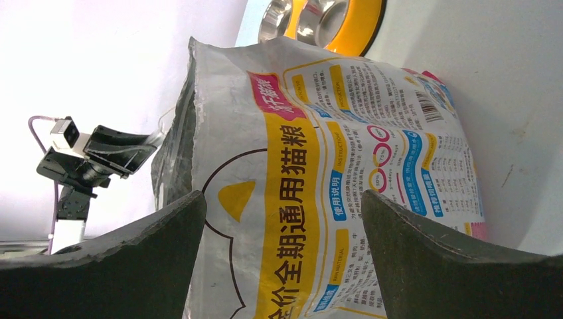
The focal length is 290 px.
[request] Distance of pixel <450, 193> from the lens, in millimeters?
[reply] Pixel <450, 193> lies at roughly 230 mm from the camera.
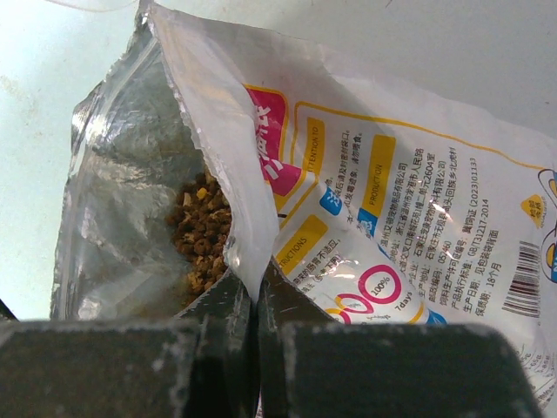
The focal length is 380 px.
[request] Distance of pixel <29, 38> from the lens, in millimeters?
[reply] Pixel <29, 38> lies at roughly 363 mm from the camera.
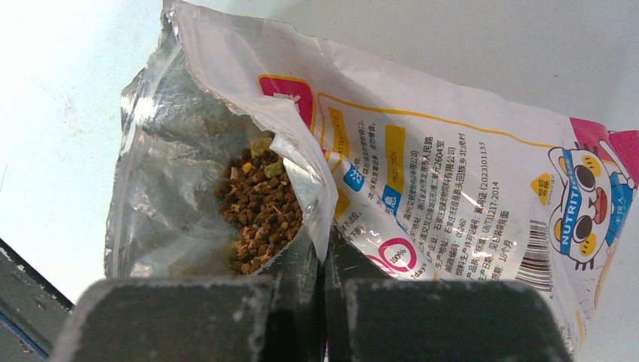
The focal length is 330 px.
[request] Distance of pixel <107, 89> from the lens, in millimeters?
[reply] Pixel <107, 89> lies at roughly 328 mm from the camera.
